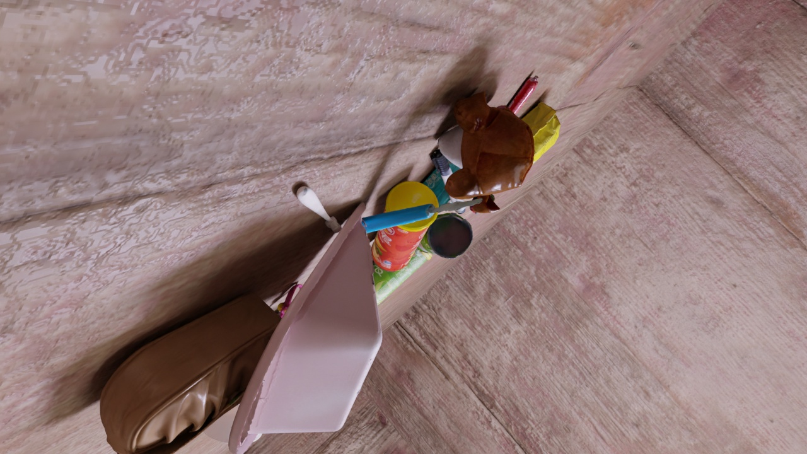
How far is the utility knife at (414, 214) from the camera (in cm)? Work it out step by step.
Opposite edges: (362, 226), (479, 198)
Real span across the view ≈ 14.4 cm
Apparent span = √((479 − 362)² + (226 − 198)²) = 120 px
Focal length ≈ 580 px
Depth = focal length × real span ÷ apparent span = 580 × 14.4 ÷ 120 = 69.6 cm
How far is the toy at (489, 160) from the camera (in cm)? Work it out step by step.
Opposite edges: (483, 92), (483, 213)
Real span across the view ≈ 14.9 cm
Apparent span = 213 − 92 = 121 px
Depth = focal length × real span ÷ apparent span = 580 × 14.9 ÷ 121 = 71.4 cm
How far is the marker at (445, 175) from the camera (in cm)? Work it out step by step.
Opposite edges: (433, 149), (463, 213)
Real span across the view ≈ 10.0 cm
Apparent span = √((463 − 433)² + (213 − 149)²) = 71 px
Depth = focal length × real span ÷ apparent span = 580 × 10.0 ÷ 71 = 81.7 cm
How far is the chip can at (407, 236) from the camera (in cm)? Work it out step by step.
Opposite edges: (425, 185), (375, 264)
Real span across the view ≈ 14.0 cm
Apparent span = √((425 − 375)² + (264 − 185)²) = 93 px
Depth = focal length × real span ÷ apparent span = 580 × 14.0 ÷ 93 = 87.3 cm
